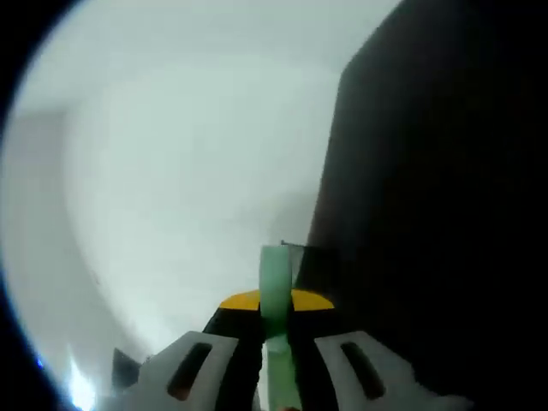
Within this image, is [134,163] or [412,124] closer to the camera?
[412,124]

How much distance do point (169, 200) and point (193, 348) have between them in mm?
623

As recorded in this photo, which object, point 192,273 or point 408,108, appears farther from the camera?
point 192,273

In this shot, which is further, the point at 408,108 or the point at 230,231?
the point at 230,231

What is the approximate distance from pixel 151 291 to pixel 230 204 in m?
0.75

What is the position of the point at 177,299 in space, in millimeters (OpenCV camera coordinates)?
(-499, 470, 745)

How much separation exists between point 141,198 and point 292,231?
58.3cm

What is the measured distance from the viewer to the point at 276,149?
0.49 m

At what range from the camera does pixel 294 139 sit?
18.92 inches

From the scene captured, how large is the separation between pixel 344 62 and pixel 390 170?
0.37 meters

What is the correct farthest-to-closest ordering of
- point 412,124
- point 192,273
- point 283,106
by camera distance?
point 192,273 → point 283,106 → point 412,124

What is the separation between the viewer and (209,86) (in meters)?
0.43

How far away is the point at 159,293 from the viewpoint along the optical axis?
0.75 metres

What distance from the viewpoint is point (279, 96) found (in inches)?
17.18

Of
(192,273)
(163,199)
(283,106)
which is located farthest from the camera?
(192,273)

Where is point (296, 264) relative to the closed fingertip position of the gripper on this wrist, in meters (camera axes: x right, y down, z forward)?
(0.066, 0.145, 0.490)

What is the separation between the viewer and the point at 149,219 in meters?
0.59

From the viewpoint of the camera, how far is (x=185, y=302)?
74.7 cm

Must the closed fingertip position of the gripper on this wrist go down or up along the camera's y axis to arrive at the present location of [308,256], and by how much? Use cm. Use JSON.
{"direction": "down", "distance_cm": 8.5}

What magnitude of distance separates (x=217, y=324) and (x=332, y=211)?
33.0 cm

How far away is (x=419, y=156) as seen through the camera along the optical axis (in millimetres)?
113

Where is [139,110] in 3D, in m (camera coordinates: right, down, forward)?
(-0.491, -0.354, 0.444)

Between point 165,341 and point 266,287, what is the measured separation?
1.69 metres

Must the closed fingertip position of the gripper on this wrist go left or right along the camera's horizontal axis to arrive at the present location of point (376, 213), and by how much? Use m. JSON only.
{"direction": "right", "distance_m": 0.105}

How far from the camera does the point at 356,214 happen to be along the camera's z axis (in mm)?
239

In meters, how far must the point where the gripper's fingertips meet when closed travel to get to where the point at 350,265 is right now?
0.14

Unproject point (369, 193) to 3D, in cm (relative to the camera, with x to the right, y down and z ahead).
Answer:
(12.2, -1.9, 21.1)
